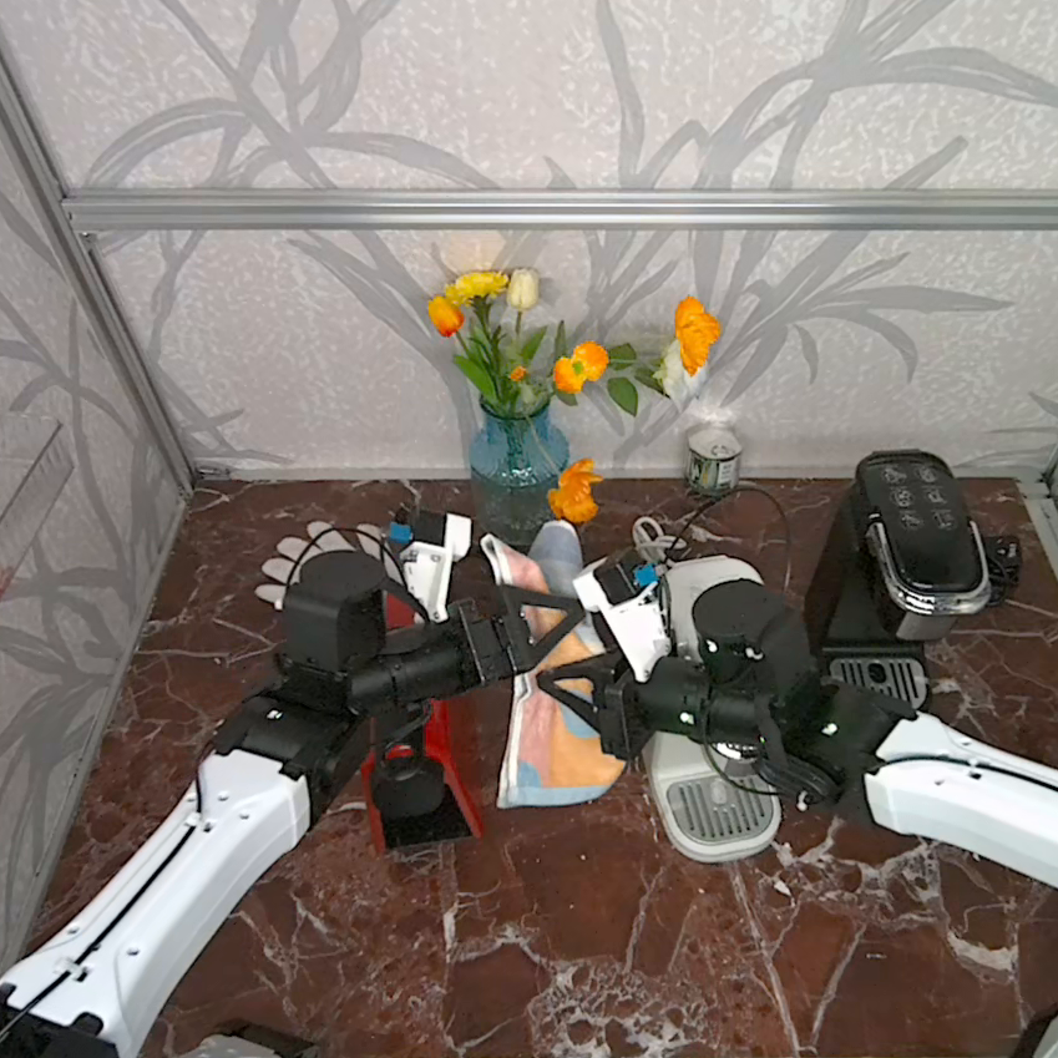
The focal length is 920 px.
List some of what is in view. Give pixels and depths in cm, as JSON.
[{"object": "small green can", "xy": [714, 457], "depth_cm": 118.0}, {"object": "blue glass vase with flowers", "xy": [522, 482], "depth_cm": 107.8}]
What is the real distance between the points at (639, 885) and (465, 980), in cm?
18.3
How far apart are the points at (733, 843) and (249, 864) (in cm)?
50.6
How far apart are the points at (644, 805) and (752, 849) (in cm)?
11.4
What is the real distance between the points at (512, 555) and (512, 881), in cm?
34.9
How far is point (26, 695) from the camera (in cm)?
94.2
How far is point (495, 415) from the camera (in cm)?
105.0
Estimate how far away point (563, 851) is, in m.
0.909
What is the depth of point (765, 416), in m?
1.217
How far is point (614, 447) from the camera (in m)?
1.243
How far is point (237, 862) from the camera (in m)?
0.516
